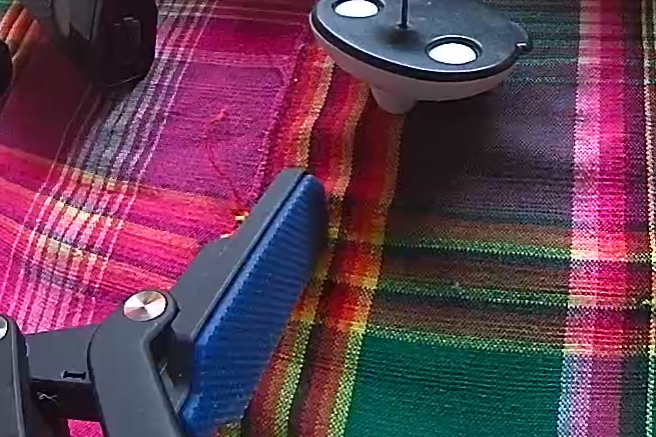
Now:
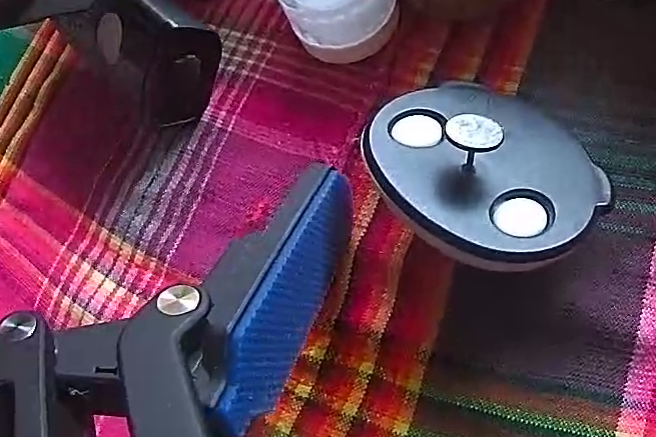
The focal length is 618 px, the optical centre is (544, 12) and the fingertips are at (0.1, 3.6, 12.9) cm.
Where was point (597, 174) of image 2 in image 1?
[514, 26]
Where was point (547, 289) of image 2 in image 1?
[487, 132]
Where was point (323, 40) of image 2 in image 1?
out of view
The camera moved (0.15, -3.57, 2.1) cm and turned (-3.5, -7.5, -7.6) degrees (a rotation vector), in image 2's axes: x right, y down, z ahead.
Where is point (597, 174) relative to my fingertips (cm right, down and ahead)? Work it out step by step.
Same point in image 1: (514, 26)
Lens distortion: small
Without the rotation = (514, 26) rotated by (3.5, 7.5, 7.6) degrees = (596, -10)
Shift in y = -10 - 174 = -184 px
Pixels from centre = -10 - 12 = -22 px
Depth = (focal length * move down - pixels from centre * move ahead) / shift = (618 * (-3.57) - (-22) * 2.1) / (-184) = (-2206.26 - (-46.2)) / (-184) = -2160.06 / (-184) = 11.7 cm
Right of the camera = (x - centre x) * depth / focal length = (597 - 544) * 11.7 / 618 = 1.0 cm
Down from the camera = (y - centre y) * depth / focal length = (174 - 12) * 11.7 / 618 = 3.1 cm
Offset = (right, down, depth) - fingertips = (1.0, 3.1, 11.7) - (0.1, 3.6, 12.9) = (0.9, -0.5, -1.2) cm
Between the fingers? yes
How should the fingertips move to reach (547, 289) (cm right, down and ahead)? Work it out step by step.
Same point in image 1: (487, 132)
Lens distortion: too large to triangulate
Depth: about 11.0 cm
Right of the camera: about 0.1 cm
Down from the camera: about 5.3 cm
Offset = (right, down, depth) - fingertips = (0.1, 5.3, 11.0) - (0.1, 3.6, 12.9) = (0.0, 1.7, -1.9) cm
Between the fingers? maybe
